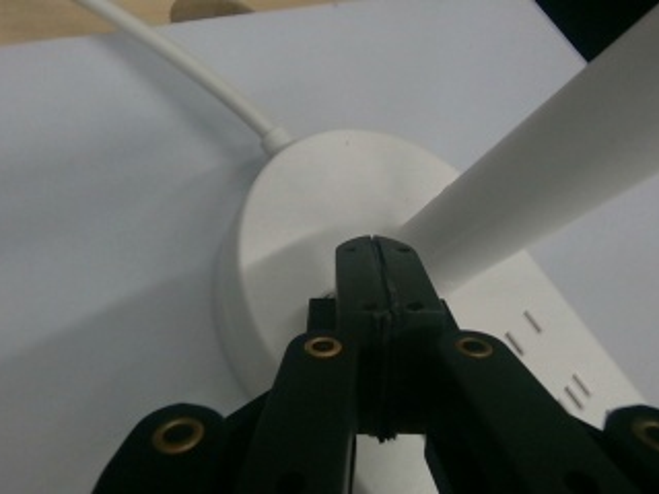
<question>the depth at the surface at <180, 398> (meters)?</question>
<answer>0.116</answer>
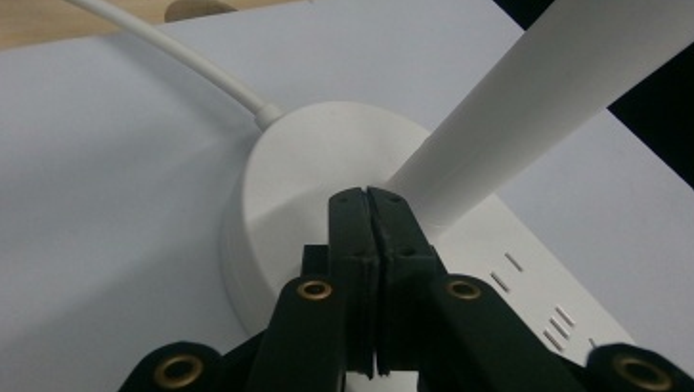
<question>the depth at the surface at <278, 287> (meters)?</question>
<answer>0.096</answer>
